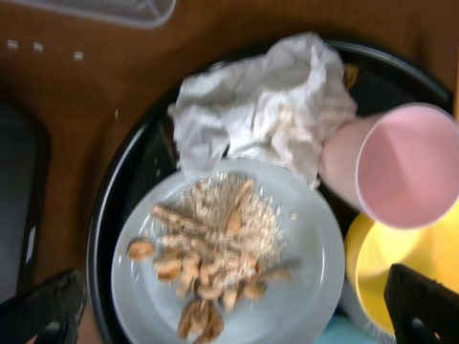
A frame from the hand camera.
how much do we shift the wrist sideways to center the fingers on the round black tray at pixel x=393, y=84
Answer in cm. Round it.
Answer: Right by 14 cm.
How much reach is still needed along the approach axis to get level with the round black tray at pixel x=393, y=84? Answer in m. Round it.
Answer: Approximately 0.20 m.
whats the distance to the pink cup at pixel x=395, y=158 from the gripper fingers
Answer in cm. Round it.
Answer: Approximately 20 cm.
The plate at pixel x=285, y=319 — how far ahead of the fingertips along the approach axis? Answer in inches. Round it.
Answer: Approximately 5 in.
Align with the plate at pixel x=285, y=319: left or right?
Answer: Right.
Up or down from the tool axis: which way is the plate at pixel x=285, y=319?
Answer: Down.
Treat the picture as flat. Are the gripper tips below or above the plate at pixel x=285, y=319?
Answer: Above.
